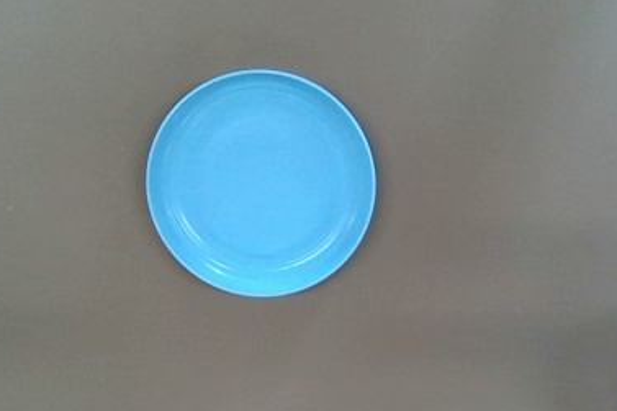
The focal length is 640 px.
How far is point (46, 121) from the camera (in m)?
0.56
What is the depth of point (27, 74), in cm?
54.8
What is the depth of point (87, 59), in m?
0.54
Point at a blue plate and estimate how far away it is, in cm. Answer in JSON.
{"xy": [261, 171], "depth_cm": 56.4}
